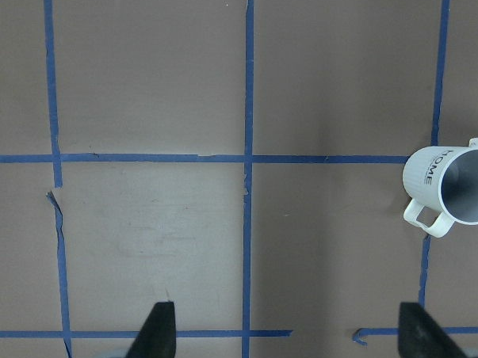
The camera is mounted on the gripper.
Question: Would a 7.2 inches advance of the TCP along its approach vector fall short of the cup near (455,186)? True or false?
Answer: True.

Question: Wrist camera view: which way, up or down, to aim the gripper at the cup near (455,186)? Tell me briefly.
Answer: Nudge it up.

Question: How big is the sideways gap from the hand to the cup near (455,186), and which way? In inches, please. Round it. Tell me briefly.
Answer: Roughly 10 inches right for the cup near (455,186).

